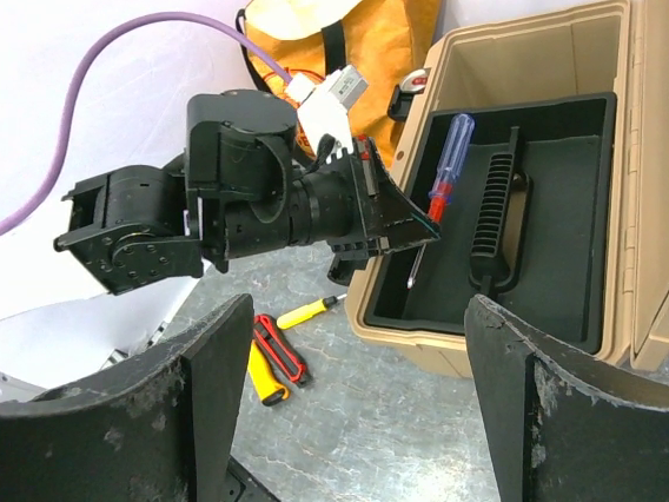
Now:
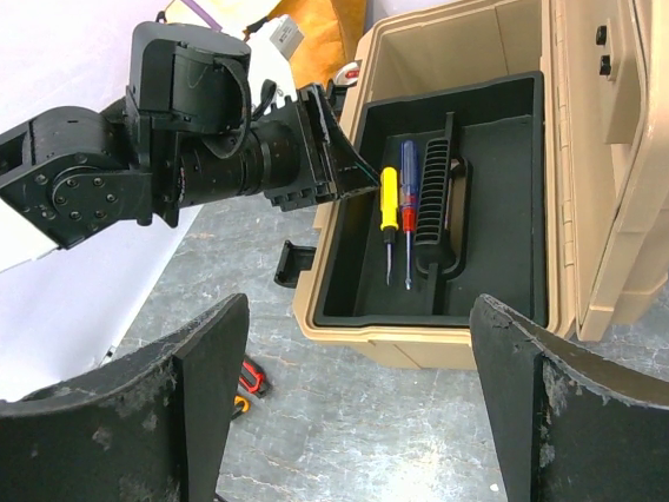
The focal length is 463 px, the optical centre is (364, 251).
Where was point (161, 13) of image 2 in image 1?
[242, 11]
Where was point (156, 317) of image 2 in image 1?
[207, 299]
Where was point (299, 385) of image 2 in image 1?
[339, 380]
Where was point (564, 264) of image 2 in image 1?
[623, 290]
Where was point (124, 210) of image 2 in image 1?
moved
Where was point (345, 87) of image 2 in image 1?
[412, 94]
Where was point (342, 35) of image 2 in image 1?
[412, 42]
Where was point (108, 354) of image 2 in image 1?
[160, 329]
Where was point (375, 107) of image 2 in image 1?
[440, 116]
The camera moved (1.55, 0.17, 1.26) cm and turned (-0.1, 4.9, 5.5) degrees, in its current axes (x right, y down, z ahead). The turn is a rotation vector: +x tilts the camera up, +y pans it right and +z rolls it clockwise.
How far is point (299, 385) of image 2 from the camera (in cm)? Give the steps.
Match in image 1: (339, 380)
Lens distortion: small
Without the rotation = (339, 380) rotated by (0.1, -4.9, -5.5) degrees = (312, 384)
Shift in x = 312 - 299 = 13 px
Pixels from centre = 312 - 364 = -52 px
Depth = (focal length * move right - pixels from centre * move ahead) / shift = (463 * 1.55 - (-52) * 1.26) / 13 = (717.65 - (-65.52)) / 13 = 783.17 / 13 = 60.2 cm
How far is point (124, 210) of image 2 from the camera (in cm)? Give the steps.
Match in image 1: it moved, so can't triangulate
Depth ~ 29.5 cm
